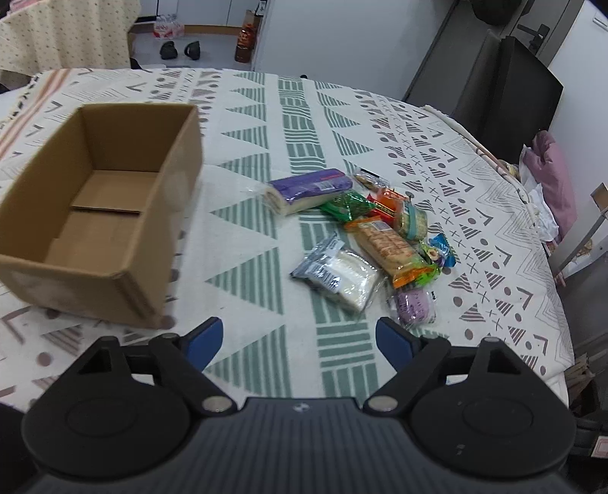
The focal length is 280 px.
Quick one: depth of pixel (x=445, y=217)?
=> ~409 mm.
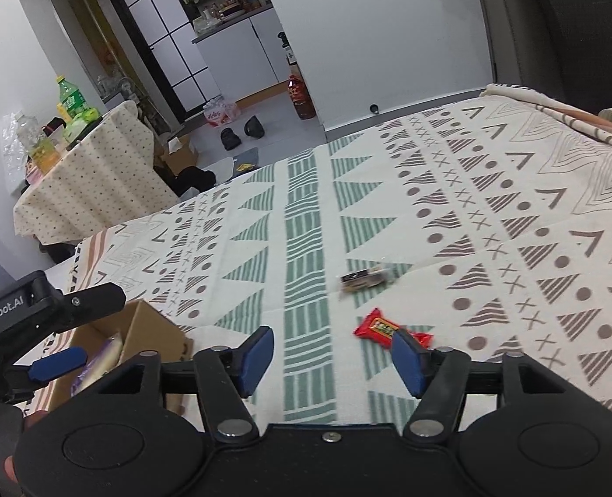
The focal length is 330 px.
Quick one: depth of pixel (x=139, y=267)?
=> ~609 mm.
